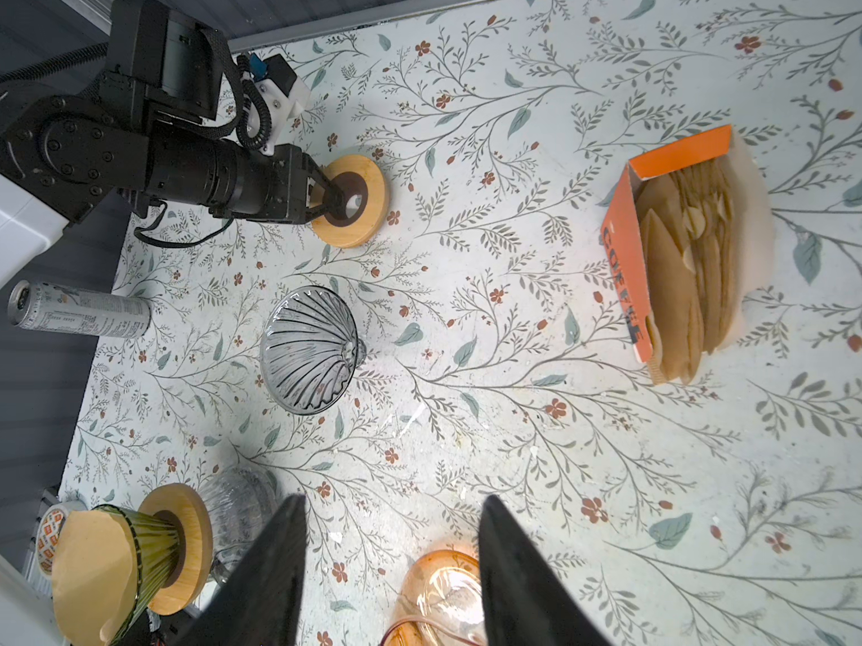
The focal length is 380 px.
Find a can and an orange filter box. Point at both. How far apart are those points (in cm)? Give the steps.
Can: pixel (46, 306), depth ≈ 46.3 cm
Orange filter box: pixel (718, 143), depth ≈ 21.2 cm
Gap across the image ≈ 61.3 cm
Depth gap = 46.3 - 21.2 = 25.1 cm
Distance = √(gap across the image² + depth gap²) = √(61.3² + 25.1²) = 66.2 cm
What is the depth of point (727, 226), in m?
0.221
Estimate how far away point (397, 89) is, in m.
0.452
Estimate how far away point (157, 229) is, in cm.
61.0
